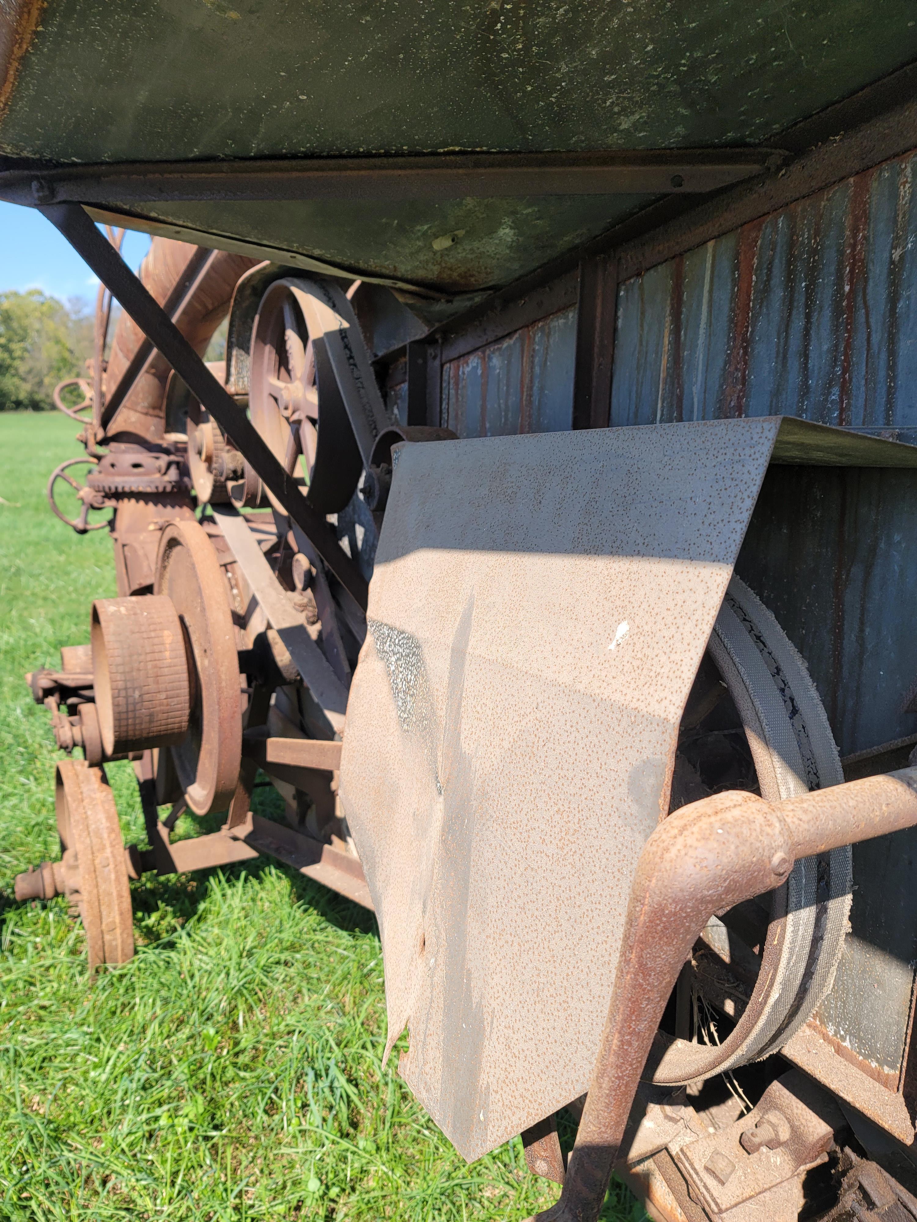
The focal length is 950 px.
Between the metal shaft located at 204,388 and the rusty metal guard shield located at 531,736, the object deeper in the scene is the metal shaft.
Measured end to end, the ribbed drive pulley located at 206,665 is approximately 2 feet.
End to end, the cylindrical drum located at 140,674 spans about 1 foot.
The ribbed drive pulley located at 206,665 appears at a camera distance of 6 feet.
